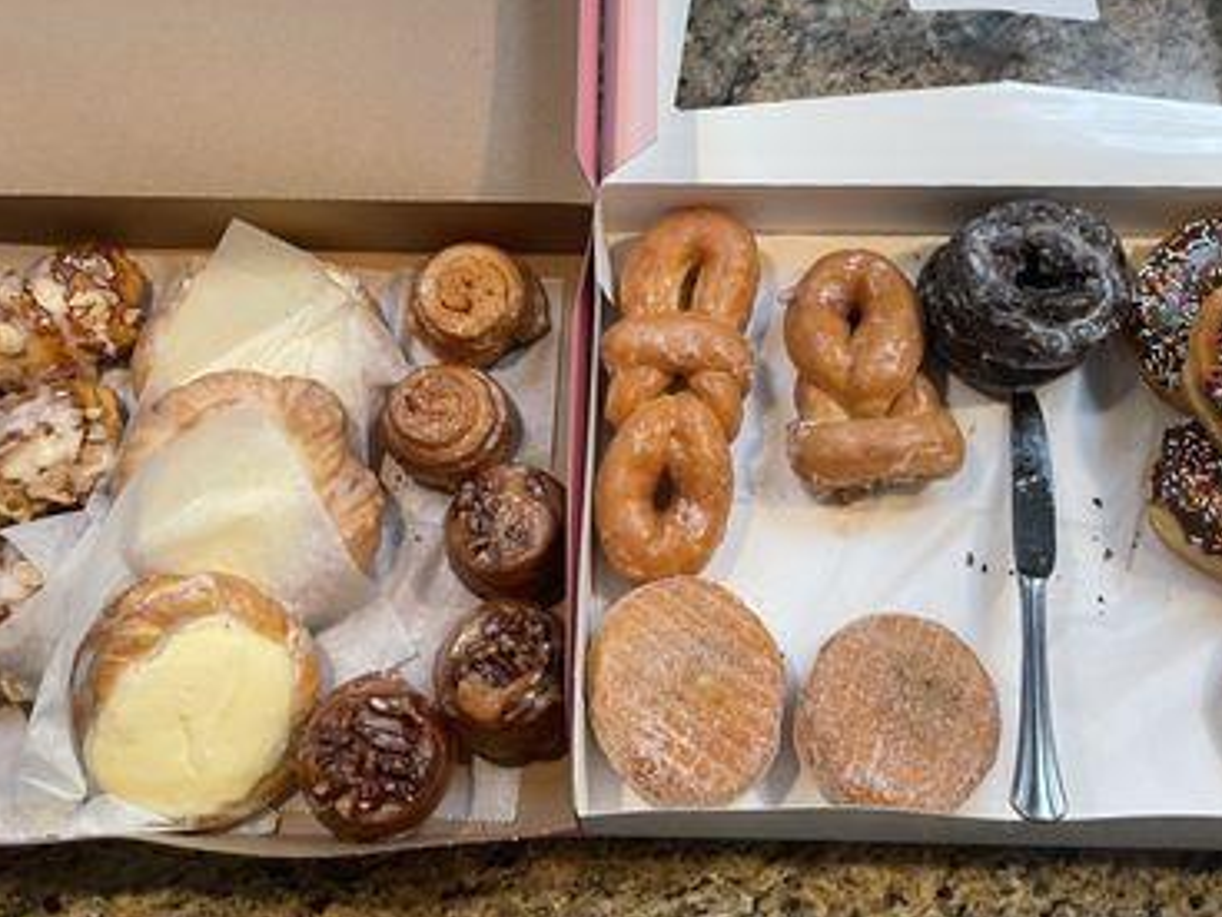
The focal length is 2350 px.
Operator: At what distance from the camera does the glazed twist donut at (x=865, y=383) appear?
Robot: approximately 105 cm
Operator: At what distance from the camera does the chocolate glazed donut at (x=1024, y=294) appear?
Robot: approximately 104 cm
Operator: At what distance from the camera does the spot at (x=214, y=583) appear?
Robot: approximately 100 cm
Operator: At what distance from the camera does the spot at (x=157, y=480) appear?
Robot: approximately 104 cm
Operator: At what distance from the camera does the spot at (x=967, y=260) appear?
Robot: approximately 105 cm
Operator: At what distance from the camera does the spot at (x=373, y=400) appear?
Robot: approximately 111 cm
